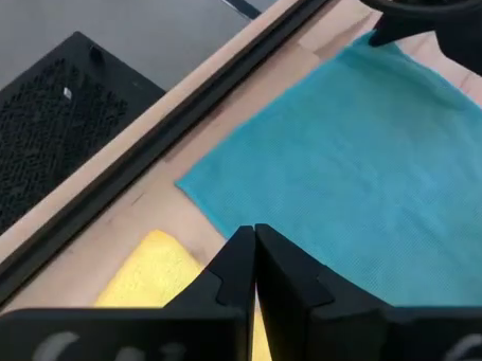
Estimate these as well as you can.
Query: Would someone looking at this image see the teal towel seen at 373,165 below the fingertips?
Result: No
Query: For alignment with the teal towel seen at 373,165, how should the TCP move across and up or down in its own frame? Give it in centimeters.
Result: Right 13.3 cm, then down 4.2 cm
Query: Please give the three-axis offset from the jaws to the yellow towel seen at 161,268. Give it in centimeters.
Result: Left 5.7 cm, then down 10.3 cm, then forward 13.5 cm
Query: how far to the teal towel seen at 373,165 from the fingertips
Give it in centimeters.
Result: 25.5 cm
